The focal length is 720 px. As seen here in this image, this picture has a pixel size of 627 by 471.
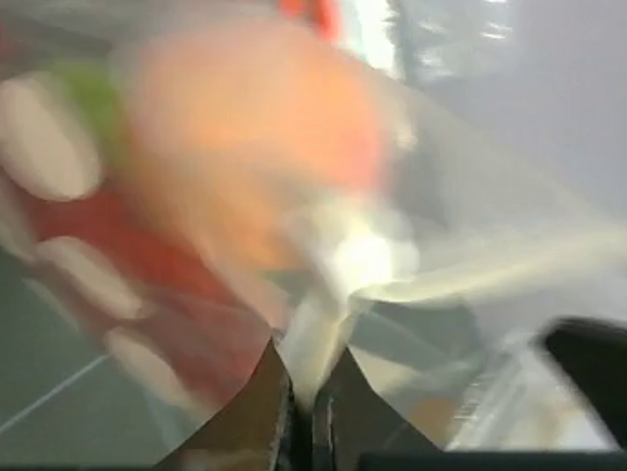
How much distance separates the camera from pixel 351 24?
547 millimetres

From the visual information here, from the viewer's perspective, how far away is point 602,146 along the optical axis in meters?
0.616

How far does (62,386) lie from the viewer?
39.2cm

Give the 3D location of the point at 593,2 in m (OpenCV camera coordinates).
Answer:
(0.223, -0.185, 0.564)

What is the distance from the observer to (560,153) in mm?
644

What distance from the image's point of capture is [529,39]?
61.0 centimetres

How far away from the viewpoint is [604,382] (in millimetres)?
235

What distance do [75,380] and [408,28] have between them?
1.286ft

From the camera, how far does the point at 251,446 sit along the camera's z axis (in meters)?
0.082

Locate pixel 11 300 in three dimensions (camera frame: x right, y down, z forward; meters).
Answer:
(-0.156, 0.034, 0.369)

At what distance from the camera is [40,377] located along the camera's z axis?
38.3 centimetres

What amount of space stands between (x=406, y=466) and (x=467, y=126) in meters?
0.681

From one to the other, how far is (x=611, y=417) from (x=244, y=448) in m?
0.194

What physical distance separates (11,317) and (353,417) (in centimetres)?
32.2

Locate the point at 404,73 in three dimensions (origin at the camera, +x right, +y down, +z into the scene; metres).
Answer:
(0.077, -0.137, 0.606)

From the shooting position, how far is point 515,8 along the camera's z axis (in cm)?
60.5
